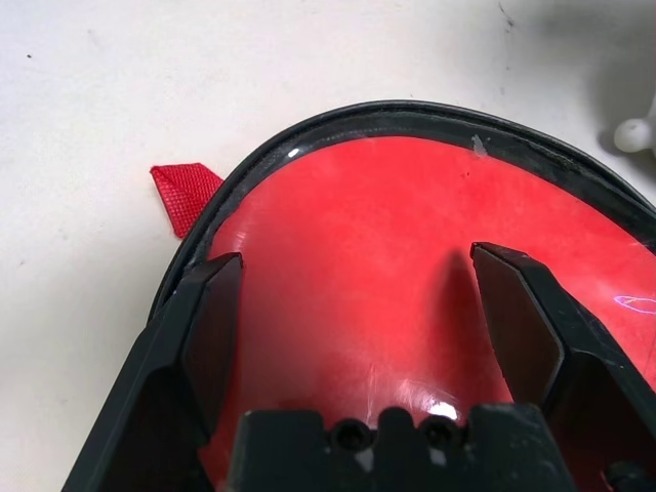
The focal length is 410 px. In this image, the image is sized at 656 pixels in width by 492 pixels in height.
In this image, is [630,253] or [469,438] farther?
[630,253]

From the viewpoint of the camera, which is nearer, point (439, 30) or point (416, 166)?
point (416, 166)

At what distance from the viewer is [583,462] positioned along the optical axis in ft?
0.243

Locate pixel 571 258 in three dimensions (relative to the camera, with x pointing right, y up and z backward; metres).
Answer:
(0.082, -0.004, -0.136)

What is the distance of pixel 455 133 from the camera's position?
0.154 metres

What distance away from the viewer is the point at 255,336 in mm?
121

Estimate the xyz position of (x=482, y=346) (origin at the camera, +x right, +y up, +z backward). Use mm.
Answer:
(46, -30, -122)

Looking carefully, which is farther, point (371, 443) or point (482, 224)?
point (482, 224)

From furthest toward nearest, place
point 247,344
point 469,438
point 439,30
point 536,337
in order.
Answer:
point 439,30 → point 247,344 → point 536,337 → point 469,438

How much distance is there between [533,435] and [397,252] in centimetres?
7.8

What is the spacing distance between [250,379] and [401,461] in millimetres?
66

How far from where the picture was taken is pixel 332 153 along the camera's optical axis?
0.147 m

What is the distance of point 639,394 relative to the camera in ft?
0.217

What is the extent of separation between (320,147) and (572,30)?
177 millimetres

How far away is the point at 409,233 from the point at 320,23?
134 millimetres

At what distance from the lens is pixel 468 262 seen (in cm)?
13.3

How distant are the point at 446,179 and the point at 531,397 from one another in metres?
0.082

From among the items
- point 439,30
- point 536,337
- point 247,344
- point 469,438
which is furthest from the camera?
point 439,30

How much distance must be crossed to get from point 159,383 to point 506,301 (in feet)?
0.269

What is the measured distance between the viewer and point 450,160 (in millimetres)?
149

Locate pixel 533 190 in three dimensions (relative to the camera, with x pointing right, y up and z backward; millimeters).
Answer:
(75, 21, -147)

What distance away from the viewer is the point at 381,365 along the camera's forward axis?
0.385 feet

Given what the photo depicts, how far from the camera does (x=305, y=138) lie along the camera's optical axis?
0.482ft
